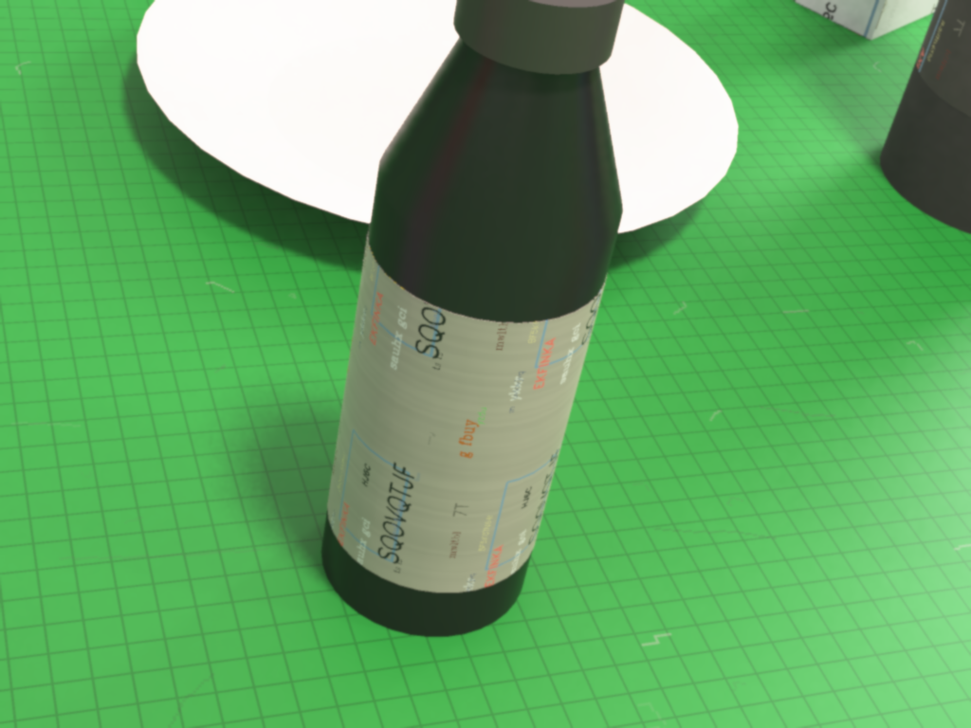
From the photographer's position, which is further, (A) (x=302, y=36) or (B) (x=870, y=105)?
(B) (x=870, y=105)

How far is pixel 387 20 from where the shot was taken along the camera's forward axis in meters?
0.572

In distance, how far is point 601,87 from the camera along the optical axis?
288 millimetres

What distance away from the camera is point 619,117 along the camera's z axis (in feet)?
1.780

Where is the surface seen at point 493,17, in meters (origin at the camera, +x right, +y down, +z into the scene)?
(0.001, -0.060, 0.269)

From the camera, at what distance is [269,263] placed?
0.451 metres

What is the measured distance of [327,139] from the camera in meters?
0.503

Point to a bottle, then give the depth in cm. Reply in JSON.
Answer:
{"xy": [474, 317], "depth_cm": 29.4}

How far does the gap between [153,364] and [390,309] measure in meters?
0.126

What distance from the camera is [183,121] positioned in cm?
46.3

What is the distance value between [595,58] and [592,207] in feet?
0.095

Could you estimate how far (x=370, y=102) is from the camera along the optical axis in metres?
0.527

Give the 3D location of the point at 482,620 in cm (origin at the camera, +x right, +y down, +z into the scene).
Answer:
(-0.1, 5.9, 35.2)

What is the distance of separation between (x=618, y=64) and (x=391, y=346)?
11.22 inches

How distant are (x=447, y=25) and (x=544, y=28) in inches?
12.53

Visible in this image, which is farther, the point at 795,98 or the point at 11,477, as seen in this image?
the point at 795,98

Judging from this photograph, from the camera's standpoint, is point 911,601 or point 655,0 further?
point 655,0

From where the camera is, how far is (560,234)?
0.941 ft
